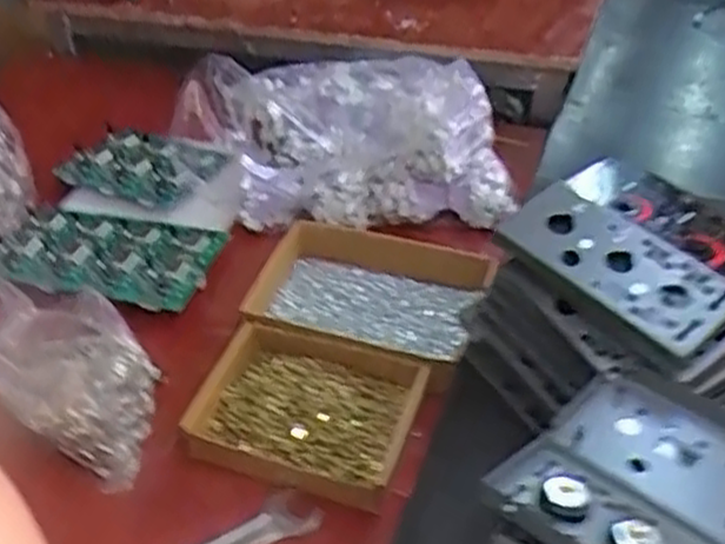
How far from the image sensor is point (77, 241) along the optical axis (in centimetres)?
87.7

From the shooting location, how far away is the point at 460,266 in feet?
2.67

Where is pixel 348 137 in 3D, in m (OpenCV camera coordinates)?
(-0.015, -0.148, 0.934)

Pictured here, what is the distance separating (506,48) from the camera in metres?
1.04

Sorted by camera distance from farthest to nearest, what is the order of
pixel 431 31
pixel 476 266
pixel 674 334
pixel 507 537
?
pixel 431 31, pixel 476 266, pixel 674 334, pixel 507 537

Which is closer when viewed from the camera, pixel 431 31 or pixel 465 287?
pixel 465 287

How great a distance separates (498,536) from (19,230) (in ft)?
2.18

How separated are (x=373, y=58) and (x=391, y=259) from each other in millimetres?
265

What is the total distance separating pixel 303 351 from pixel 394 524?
179mm

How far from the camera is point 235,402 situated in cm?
72.6

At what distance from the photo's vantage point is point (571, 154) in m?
0.88

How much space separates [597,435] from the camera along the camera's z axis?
521mm

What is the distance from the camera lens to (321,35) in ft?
3.55

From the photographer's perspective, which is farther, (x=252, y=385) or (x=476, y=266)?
(x=476, y=266)

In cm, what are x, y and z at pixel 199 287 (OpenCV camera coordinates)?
(-16.4, 1.6, 85.0)

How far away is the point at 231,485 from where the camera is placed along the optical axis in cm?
68.2

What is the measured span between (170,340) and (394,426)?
23.6 cm

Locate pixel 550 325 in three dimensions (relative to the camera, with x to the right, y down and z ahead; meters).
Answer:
(0.132, 0.038, 0.606)

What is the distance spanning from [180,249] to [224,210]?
74 mm

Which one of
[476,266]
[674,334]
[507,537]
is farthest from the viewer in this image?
[476,266]

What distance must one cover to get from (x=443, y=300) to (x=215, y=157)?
32.6 cm

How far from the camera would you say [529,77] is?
1.02 metres

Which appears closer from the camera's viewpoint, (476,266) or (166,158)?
(476,266)
